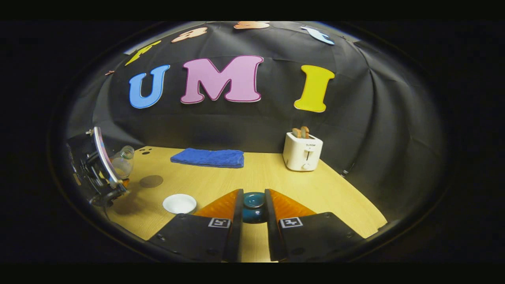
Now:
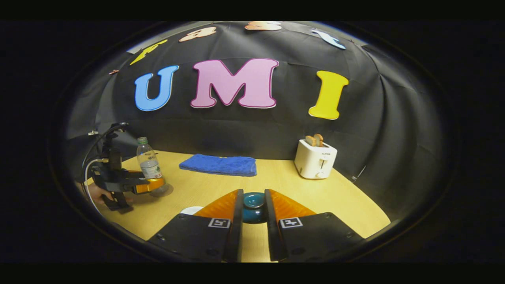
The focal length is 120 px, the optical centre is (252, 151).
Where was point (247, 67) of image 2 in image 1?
[233, 64]
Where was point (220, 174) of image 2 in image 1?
[208, 167]
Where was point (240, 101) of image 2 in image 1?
[227, 96]
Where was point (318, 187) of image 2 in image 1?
[306, 180]
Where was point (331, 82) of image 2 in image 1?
[316, 76]
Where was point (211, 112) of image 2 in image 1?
[200, 107]
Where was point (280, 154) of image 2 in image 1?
[268, 147]
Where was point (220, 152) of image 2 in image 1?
[209, 146]
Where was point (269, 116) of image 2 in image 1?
[255, 109]
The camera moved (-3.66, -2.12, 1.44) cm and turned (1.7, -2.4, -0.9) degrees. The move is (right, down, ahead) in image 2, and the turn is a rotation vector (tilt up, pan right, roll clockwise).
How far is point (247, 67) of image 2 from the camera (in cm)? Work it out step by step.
Match in image 1: (233, 64)
Lens distortion: too large to triangulate
Estimated depth ≈ 35.5 cm
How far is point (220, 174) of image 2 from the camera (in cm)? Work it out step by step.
Match in image 1: (208, 167)
Lens distortion: small
Without the rotation = (208, 167) rotated by (-1.7, 2.4, 0.9) degrees = (213, 170)
Disparity in x = 213 - 220 = -7 px, too small to triangulate
Estimated depth ≈ 45.5 cm
